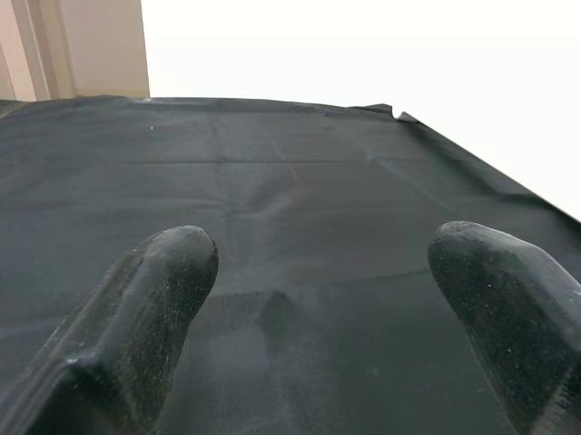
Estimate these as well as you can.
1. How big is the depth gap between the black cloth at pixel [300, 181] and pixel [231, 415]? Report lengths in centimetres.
24.1
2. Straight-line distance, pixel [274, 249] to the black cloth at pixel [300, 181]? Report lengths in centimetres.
14.0
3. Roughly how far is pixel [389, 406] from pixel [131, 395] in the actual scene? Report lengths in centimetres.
13.9
